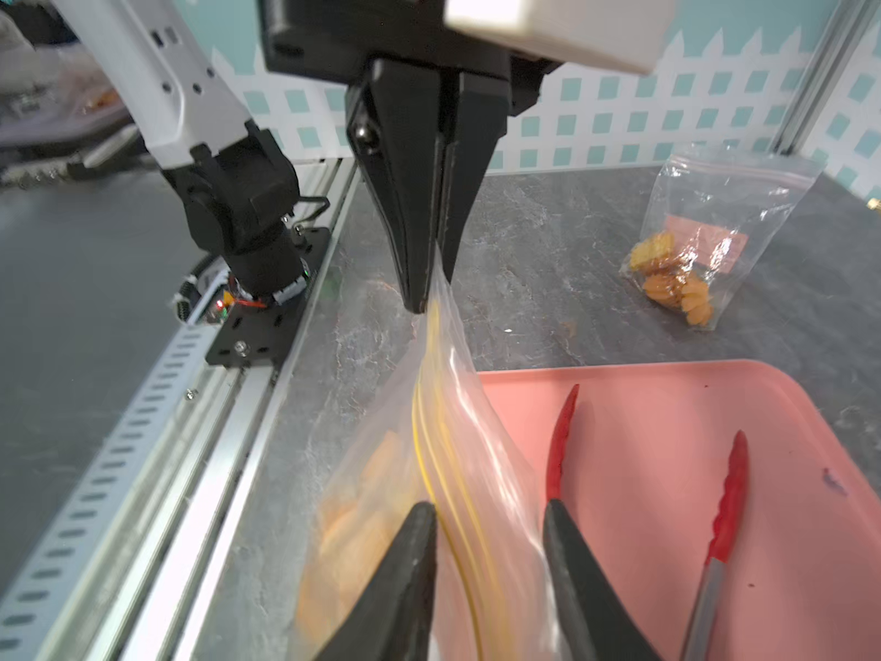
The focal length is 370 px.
[request] From the end effector's own viewpoint, up or down to point at the tray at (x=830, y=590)? Tell me briefly.
[reply] Nudge it down.
[request] How far away does the tray sit from the point where this was shot? Round it. Tell me briefly.
[reply] Looks like 22 centimetres.
[request] How far do I shift left or right to line up with the tray? Round it. Tell me briefly.
[reply] Probably 20 centimetres right.
